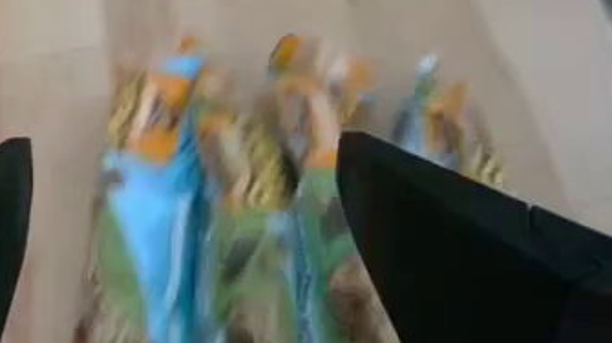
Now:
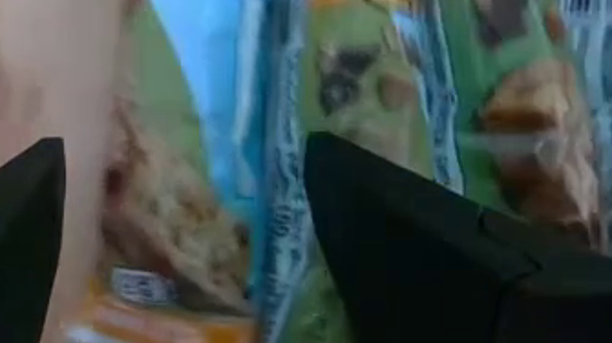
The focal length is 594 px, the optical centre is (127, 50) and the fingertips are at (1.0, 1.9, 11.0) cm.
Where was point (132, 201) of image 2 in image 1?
out of view
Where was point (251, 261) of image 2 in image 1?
out of view
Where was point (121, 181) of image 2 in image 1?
[87, 333]
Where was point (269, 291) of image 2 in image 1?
out of view
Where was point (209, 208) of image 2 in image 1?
out of view
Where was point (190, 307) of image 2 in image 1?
out of view
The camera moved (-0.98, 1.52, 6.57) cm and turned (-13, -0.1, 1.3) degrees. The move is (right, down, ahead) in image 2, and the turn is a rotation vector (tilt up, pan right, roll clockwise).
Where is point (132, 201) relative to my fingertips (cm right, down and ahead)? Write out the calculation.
In image 1: out of view, so can't triangulate
Depth by eye: about 11.2 cm
Right of the camera = (x - centre x) * depth / focal length = (132 - 127) * 11.2 / 594 = 0.1 cm
Down from the camera = (y - centre y) * depth / focal length = (201 - 50) * 11.2 / 594 = 2.8 cm
Offset = (right, down, depth) - fingertips = (0.1, 2.8, 11.2) - (1.0, 1.9, 11.0) = (-0.9, 0.9, 0.2) cm
Is that point where the fingertips would close? yes
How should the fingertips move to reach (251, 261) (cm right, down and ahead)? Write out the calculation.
In image 1: out of view, so can't triangulate
Depth by eye: about 10.7 cm
Right of the camera = (x - centre x) * depth / focal length = (251 - 127) * 10.7 / 594 = 2.2 cm
Down from the camera = (y - centre y) * depth / focal length = (261 - 50) * 10.7 / 594 = 3.8 cm
Offset = (right, down, depth) - fingertips = (2.2, 3.8, 10.7) - (1.0, 1.9, 11.0) = (1.2, 1.9, -0.3) cm
Is that point where the fingertips would close? maybe
